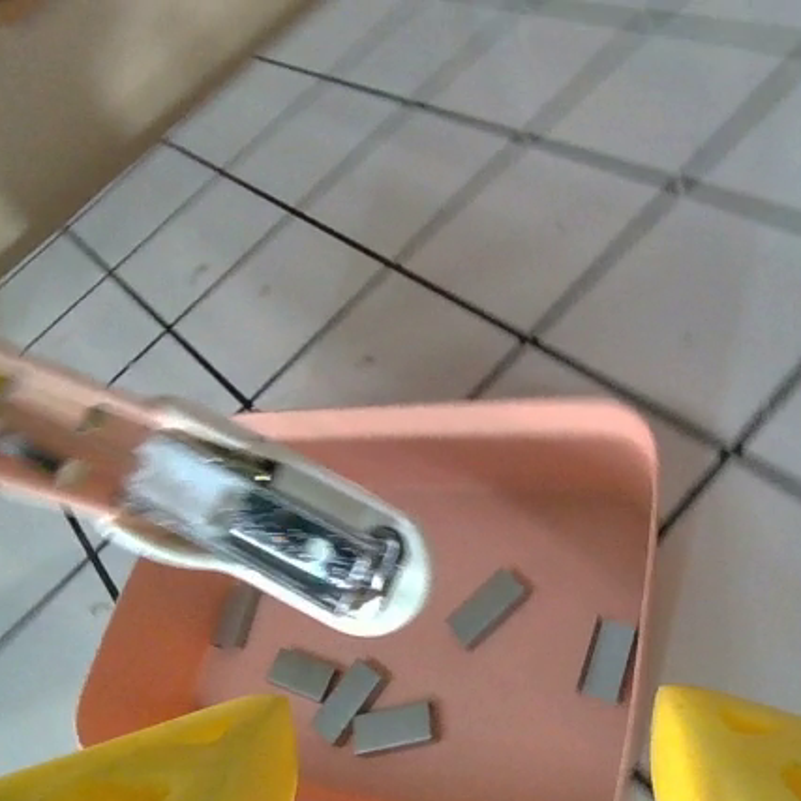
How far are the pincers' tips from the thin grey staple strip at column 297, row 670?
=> ~18.3 cm.
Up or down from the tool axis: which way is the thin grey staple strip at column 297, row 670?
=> Down.
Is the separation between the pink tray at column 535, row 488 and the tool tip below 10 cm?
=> No.
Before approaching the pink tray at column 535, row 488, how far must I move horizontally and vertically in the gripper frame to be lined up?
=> Right 2.7 cm, then down 5.7 cm.
